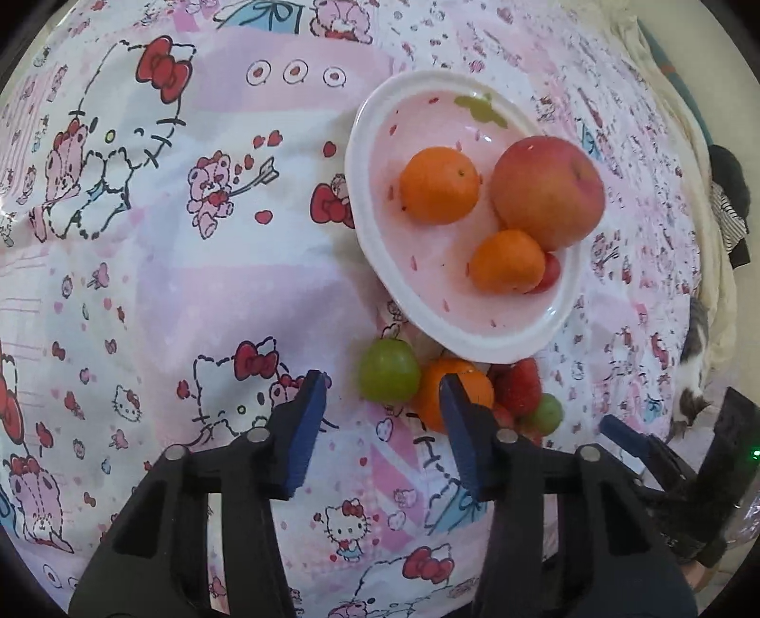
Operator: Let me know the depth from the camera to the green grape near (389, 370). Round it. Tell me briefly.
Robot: Approximately 13 cm.
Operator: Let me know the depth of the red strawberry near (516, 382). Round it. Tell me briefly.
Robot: Approximately 16 cm.
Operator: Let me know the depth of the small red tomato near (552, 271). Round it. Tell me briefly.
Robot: Approximately 18 cm.
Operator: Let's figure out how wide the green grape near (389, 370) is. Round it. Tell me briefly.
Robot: 3 cm wide.
